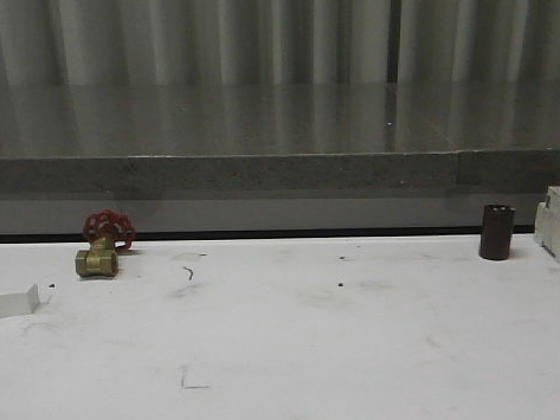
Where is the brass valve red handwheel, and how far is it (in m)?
(110, 232), 0.600 m
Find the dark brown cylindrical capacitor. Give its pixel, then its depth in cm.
(497, 221), 57.5 cm
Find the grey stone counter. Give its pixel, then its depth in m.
(6, 137), 1.326 m
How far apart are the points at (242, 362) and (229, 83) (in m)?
0.920
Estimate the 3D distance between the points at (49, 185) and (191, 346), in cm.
29.9
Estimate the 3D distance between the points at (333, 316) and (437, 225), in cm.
22.9
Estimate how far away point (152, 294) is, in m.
0.540
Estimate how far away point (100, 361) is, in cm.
43.7
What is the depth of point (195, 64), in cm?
126.3
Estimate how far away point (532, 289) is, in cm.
53.6
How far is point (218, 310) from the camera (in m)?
0.508
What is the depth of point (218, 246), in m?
0.643
